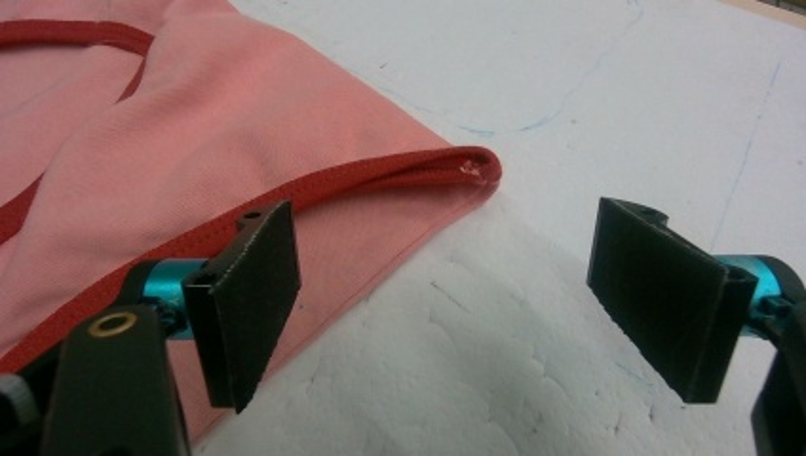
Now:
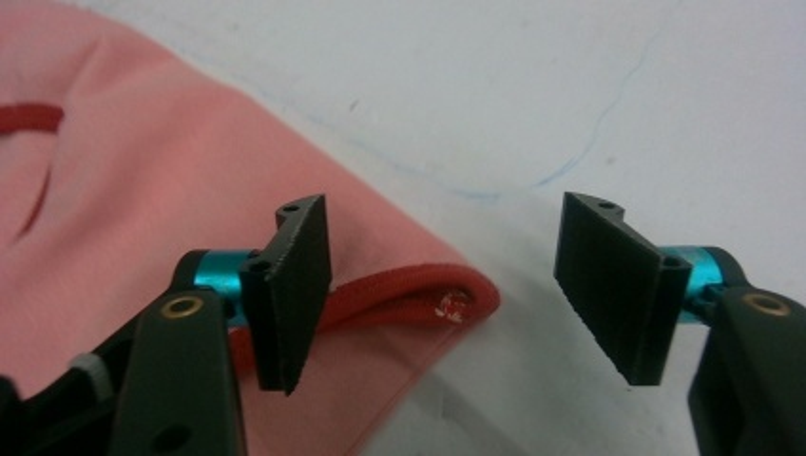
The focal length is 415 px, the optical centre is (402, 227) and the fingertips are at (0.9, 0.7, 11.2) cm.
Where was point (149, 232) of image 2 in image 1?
[221, 117]
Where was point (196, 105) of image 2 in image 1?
[264, 40]
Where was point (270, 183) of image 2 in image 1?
[321, 100]
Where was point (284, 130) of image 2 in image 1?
[332, 68]
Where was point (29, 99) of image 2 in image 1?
[114, 20]
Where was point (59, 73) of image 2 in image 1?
[149, 5]
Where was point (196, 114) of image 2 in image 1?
[264, 44]
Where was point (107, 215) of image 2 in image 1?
[193, 98]
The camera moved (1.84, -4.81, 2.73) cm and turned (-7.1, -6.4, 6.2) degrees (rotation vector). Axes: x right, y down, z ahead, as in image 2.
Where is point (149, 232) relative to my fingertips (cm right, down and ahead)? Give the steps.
Match in image 1: (221, 117)
Lens distortion: small
With the camera's turn undone = (221, 117) rotated by (7.1, 6.4, -6.2) degrees = (255, 84)
Parallax in y = 84 - 232 = -148 px
Pixels from centre = 84 - 227 = -143 px
Depth = (focal length * move down - pixels from centre * move ahead) / parallax = (415 * (-4.81) - (-143) * 2.73) / (-148) = (-1996.15 - (-390.39)) / (-148) = -1605.76 / (-148) = 10.8 cm
Right of the camera = (x - centre x) * depth / focal length = (149 - 402) * 10.8 / 415 = -6.6 cm
Down from the camera = (y - centre y) * depth / focal length = (232 - 227) * 10.8 / 415 = 0.1 cm
From the fingertips = (right, down, depth) - fingertips = (-6.6, 0.1, 10.8) - (0.9, 0.7, 11.2) = (-7.5, -0.6, -0.4) cm
Would the fingertips close on that exact spot? no
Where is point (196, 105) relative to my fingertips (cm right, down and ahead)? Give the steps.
Match in image 1: (264, 40)
Lens distortion: small
With the camera's turn undone = (264, 40) rotated by (7.1, 6.4, -6.2) degrees = (284, -4)
Parallax in y = -4 - 105 = -109 px
Pixels from centre = -4 - 227 = -231 px
Depth = (focal length * move down - pixels from centre * move ahead) / parallax = (415 * (-4.81) - (-231) * 2.73) / (-109) = (-1996.15 - (-630.63)) / (-109) = -1365.52 / (-109) = 12.5 cm
Right of the camera = (x - centre x) * depth / focal length = (196 - 402) * 12.5 / 415 = -6.2 cm
Down from the camera = (y - centre y) * depth / focal length = (105 - 227) * 12.5 / 415 = -3.7 cm
From the fingertips = (right, down, depth) - fingertips = (-6.2, -3.7, 12.5) - (0.9, 0.7, 11.2) = (-7.1, -4.4, 1.3) cm
Would the fingertips close on that exact spot? no
